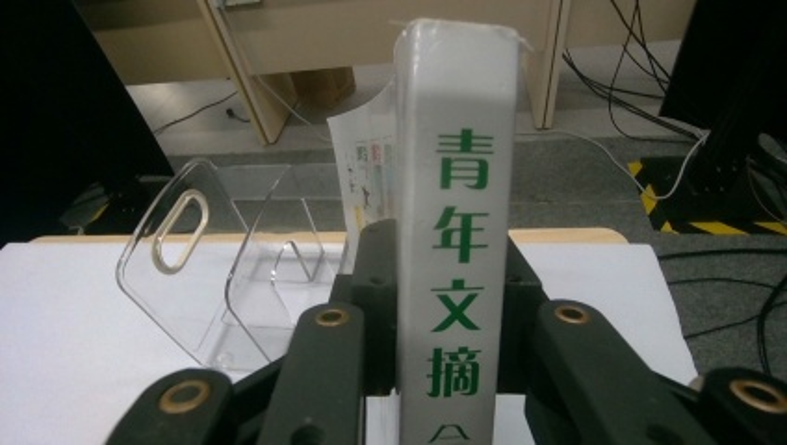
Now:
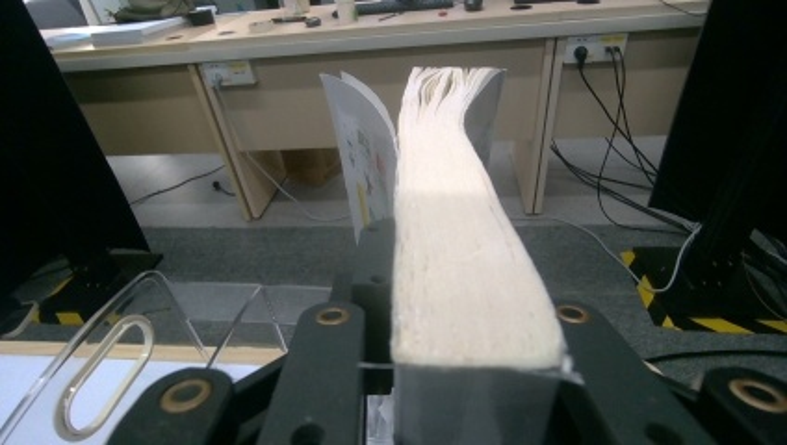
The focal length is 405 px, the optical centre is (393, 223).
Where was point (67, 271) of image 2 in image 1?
[104, 198]
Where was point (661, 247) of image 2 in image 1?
[669, 157]
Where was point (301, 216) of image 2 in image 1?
[315, 139]
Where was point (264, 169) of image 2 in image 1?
[276, 93]
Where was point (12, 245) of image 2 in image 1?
[52, 174]
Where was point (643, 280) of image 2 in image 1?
[647, 189]
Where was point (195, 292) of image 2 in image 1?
[237, 175]
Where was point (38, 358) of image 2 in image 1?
[112, 245]
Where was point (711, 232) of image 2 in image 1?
[717, 140]
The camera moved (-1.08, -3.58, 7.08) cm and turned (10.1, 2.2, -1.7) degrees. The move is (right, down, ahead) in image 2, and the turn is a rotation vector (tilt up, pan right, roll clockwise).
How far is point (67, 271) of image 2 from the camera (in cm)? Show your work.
Same point in image 1: (104, 198)
Lens distortion: small
Without the rotation = (104, 198) rotated by (-10.1, -2.2, 1.7) degrees = (79, 261)
Parallax in x = 79 − 67 = 12 px
Pixels from centre = 79 − 393 = -314 px
Depth = (focal length × move right − pixels from centre × move ahead) ÷ parallax = (405 × (-1.08) − (-314) × 7.08) ÷ 12 = (-437.4 − (-2223.12)) ÷ 12 = 1785.72 ÷ 12 = 148.8 cm
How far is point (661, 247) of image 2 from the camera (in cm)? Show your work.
Same point in image 1: (669, 157)
Lens distortion: small
Without the rotation = (669, 157) rotated by (-10.1, -2.2, 1.7) degrees = (645, 237)
Parallax in x = 645 − 661 = -16 px
Pixels from centre = 645 − 393 = 252 px
Depth = (focal length × move right − pixels from centre × move ahead) ÷ parallax = (405 × (-1.08) − 252 × 7.08) ÷ (-16) = (-437.4 − 1784.16) ÷ (-16) = -2221.56 ÷ (-16) = 138.8 cm
